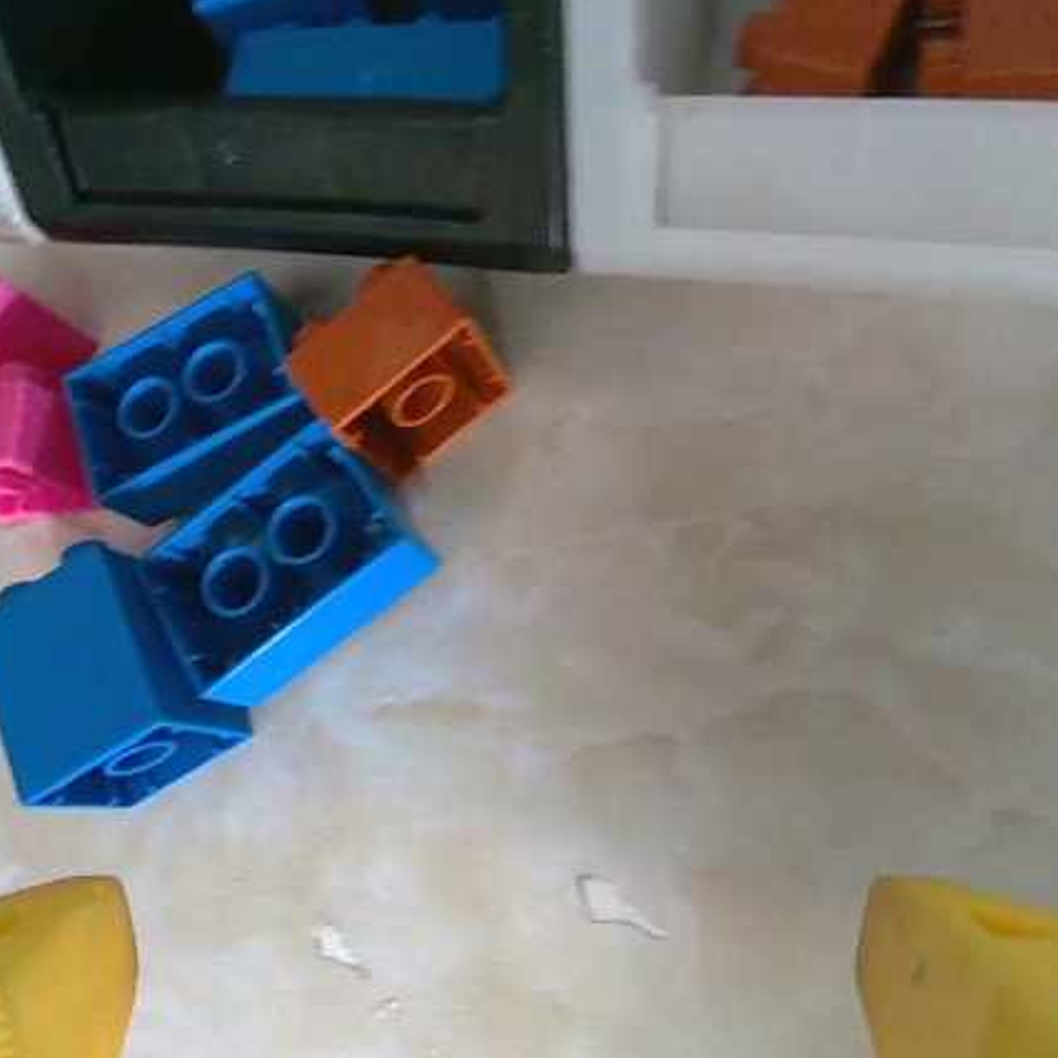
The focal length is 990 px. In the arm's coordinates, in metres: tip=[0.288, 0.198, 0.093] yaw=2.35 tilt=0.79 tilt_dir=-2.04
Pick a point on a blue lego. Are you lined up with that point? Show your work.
Blue lego: at (188, 402)
Spot straight below the gripper: (641, 890)
Error right in the image ≈ -0.084 m
Error up in the image ≈ 0.094 m
Image right, in the arm's axes = (cos(yaw), sin(yaw)) = (cos(2.35), sin(2.35)) = (-0.703, 0.711)
Image up, in the arm's axes = (-sin(yaw), cos(yaw)) = (-0.711, -0.703)
Move = error right × image right + error up × image up = -0.084 × (-0.703, 0.711) + 0.094 × (-0.711, -0.703) = (-0.008, -0.126) m
Target = tip + move = (0.288, 0.198) + (-0.008, -0.126) = (0.280, 0.072) m
Distance to move = √((-0.008)² + (-0.126)²) = 0.126 m
Lined up (within 0.02 m)? 0.126 ≥ 0.02, so no
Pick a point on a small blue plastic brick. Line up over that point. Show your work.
Small blue plastic brick: at (106, 722)
Spot straight below the gripper: (641, 890)
Error right in the image ≈ -0.088 m
Error up in the image ≈ 0.029 m
Image right, in the arm's axes = (cos(yaw), sin(yaw)) = (cos(2.35), sin(2.35)) = (-0.703, 0.711)
Image up, in the arm's axes = (-sin(yaw), cos(yaw)) = (-0.711, -0.703)
Move = error right × image right + error up × image up = -0.088 × (-0.703, 0.711) + 0.029 × (-0.711, -0.703) = (0.041, -0.083) m
Target = tip + move = (0.288, 0.198) + (0.041, -0.083) = (0.329, 0.115) m
Distance to move = √(0.041² + (-0.083)²) = 0.093 m
Lined up already (within 0.02 m)? 0.093 ≥ 0.02, so no
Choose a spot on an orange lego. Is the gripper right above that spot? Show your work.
Orange lego: at (400, 370)
Spot straight below the gripper: (641, 890)
Error right in the image ≈ -0.033 m
Error up in the image ≈ 0.087 m
Image right, in the arm's axes = (cos(yaw), sin(yaw)) = (cos(2.35), sin(2.35)) = (-0.703, 0.711)
Image up, in the arm's axes = (-sin(yaw), cos(yaw)) = (-0.711, -0.703)
Move = error right × image right + error up × image up = -0.033 × (-0.703, 0.711) + 0.087 × (-0.711, -0.703) = (-0.039, -0.085) m
Target = tip + move = (0.288, 0.198) + (-0.039, -0.085) = (0.249, 0.113) m
Distance to move = √((-0.039)² + (-0.085)²) = 0.094 m
Lined up (within 0.02 m)? 0.094 ≥ 0.02, so no
